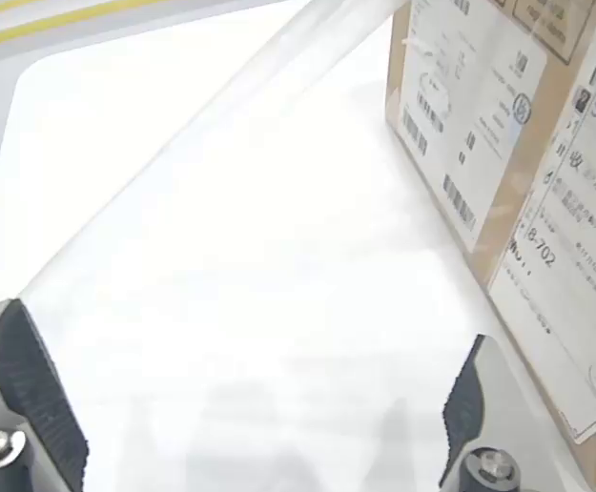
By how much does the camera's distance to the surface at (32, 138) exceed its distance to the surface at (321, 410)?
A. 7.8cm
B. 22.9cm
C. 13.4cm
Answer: C. 13.4cm
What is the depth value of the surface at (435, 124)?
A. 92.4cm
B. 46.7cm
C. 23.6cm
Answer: C. 23.6cm
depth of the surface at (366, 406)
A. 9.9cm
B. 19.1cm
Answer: B. 19.1cm
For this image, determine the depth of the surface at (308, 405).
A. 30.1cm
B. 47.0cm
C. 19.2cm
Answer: C. 19.2cm
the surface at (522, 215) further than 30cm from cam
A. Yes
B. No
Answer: B. No
